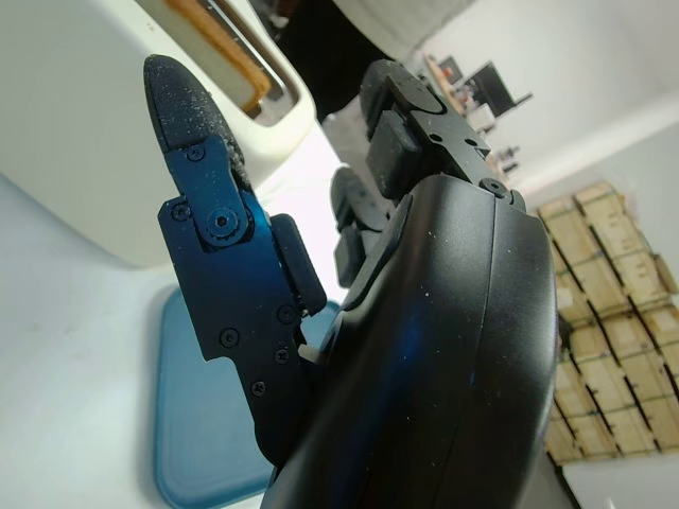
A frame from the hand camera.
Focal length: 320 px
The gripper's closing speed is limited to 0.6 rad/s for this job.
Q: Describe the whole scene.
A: A black robotic hand with jointed fingers fills the middle of the view, above a white table. A blue tray lies on the table beneath it, and a rounded cream appliance with a slot in its top sits at the upper left. The tilted background shows a pale room with stacked tan boxes on the right.
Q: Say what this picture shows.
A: A black robotic hand reaches over a white table, with a blue tray and a cream-coloured appliance that looks like a toaster nearby.
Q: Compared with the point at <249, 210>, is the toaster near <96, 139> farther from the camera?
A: Yes
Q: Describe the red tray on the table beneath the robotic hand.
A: The tray beneath the hand is blue, not red.
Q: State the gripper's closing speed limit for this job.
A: The closing speed limit is 0.6 rad/s.
